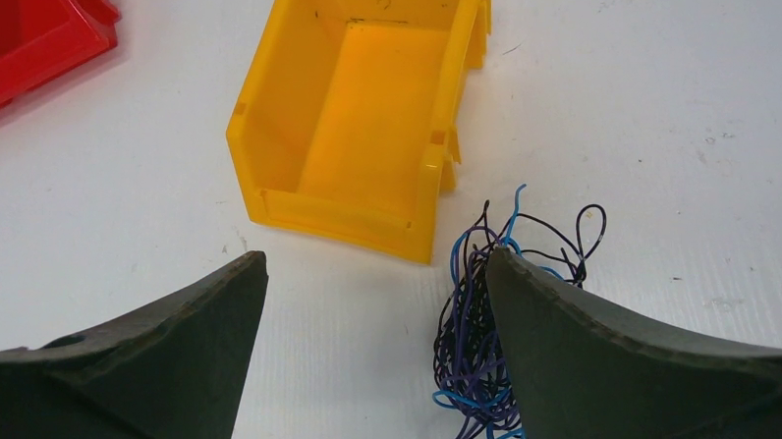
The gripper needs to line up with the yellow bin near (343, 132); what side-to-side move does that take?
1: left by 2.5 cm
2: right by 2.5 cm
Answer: 1
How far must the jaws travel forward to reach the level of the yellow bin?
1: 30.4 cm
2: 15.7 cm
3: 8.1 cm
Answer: 2
